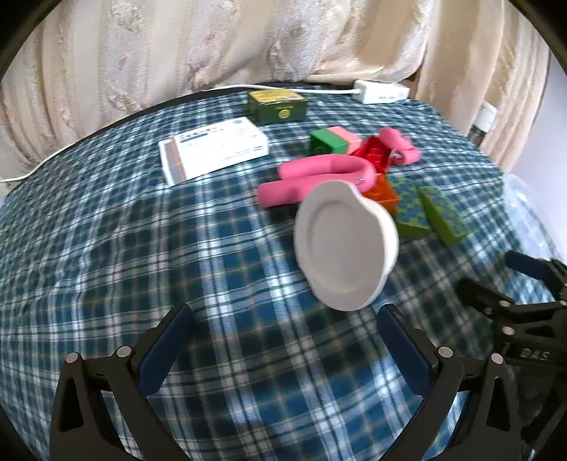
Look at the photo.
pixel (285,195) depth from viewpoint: 14cm
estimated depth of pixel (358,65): 32cm
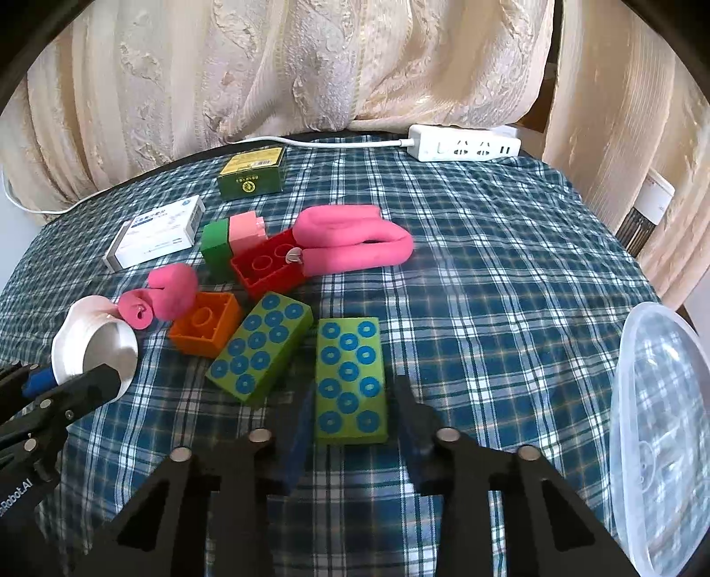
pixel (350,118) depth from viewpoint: 31cm
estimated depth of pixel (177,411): 12cm
